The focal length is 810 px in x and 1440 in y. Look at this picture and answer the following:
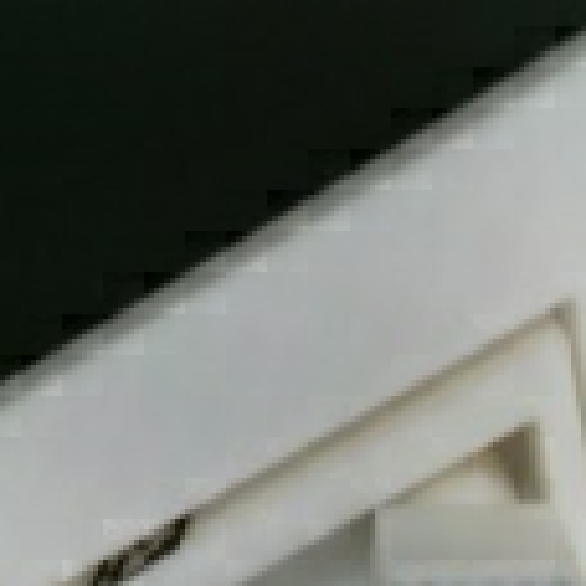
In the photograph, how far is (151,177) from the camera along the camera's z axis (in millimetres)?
162

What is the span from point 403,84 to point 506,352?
1.56 inches

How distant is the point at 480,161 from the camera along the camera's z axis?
0.415 ft

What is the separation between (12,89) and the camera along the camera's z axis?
163 millimetres

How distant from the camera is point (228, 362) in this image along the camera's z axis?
134mm

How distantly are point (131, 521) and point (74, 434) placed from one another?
13 millimetres

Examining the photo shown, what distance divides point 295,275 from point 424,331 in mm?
21

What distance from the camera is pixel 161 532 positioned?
0.463 ft

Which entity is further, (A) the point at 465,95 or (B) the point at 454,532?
(A) the point at 465,95

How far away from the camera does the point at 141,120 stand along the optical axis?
161 mm

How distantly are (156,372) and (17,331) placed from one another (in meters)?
0.046

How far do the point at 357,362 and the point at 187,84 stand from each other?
5.0 cm

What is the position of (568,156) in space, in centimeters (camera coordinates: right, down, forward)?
(4.2, -1.2, 12.5)

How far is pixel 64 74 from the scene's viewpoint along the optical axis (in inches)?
6.35

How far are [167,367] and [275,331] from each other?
0.73 inches

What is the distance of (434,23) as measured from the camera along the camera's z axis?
154 mm

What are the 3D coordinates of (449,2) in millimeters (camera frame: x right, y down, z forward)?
(29, -30, 153)

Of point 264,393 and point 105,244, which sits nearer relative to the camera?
point 264,393

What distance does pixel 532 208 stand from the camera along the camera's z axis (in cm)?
12.7

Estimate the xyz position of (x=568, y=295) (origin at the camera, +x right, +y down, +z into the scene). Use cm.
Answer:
(4.3, 0.0, 12.7)

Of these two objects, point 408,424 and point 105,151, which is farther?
point 105,151
